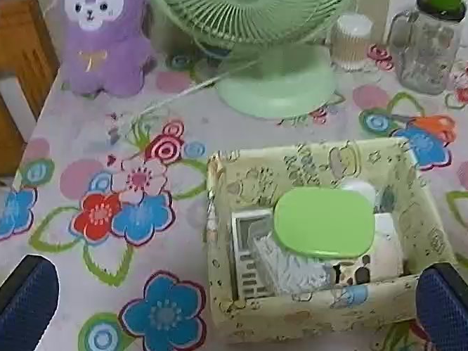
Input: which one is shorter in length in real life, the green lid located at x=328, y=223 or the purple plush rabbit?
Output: the green lid
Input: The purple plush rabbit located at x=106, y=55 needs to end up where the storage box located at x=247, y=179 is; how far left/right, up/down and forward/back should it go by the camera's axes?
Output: right 19.0 centimeters, then down 15.4 centimeters, then back 15.5 centimeters
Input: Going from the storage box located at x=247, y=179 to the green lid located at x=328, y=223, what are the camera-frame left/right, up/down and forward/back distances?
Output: right 7.2 centimeters, then down 3.6 centimeters, then back 4.5 centimeters
